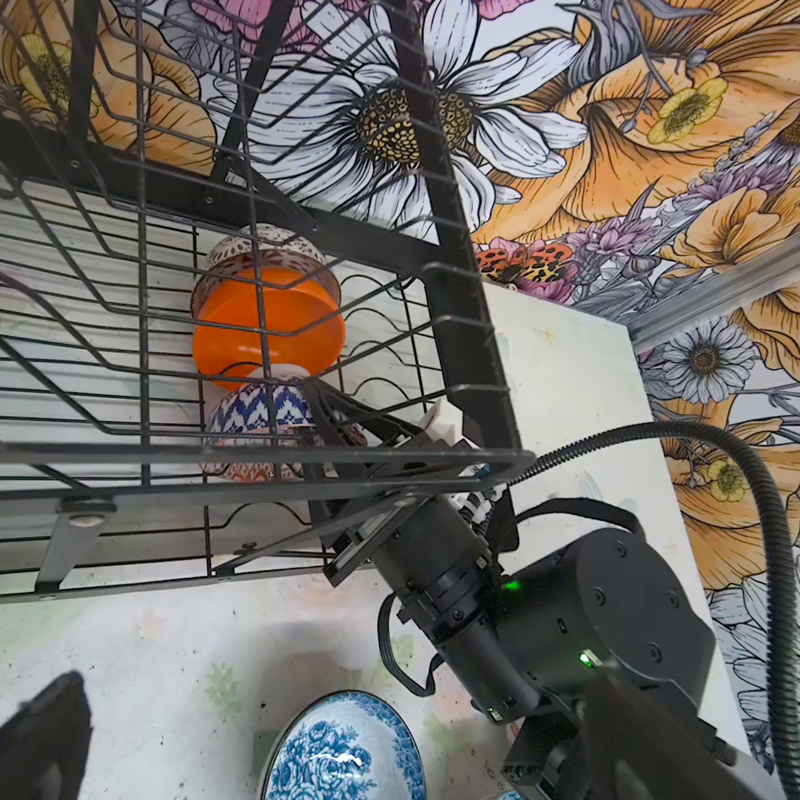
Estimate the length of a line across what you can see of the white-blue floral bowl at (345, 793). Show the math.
Actual size: about 10.7 cm
Edges: (263, 786), (425, 786)
Apparent size = 425 - 263 = 162 px
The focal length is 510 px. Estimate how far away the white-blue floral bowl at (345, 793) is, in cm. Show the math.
Distance = focal length * actual size / apparent size = 510 * 10.7 / 162 = 33.7 cm
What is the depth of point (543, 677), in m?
0.224
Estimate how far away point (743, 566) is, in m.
0.701
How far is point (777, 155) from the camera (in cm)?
52.9
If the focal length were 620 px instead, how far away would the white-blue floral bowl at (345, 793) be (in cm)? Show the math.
Distance = focal length * actual size / apparent size = 620 * 10.7 / 162 = 41.0 cm
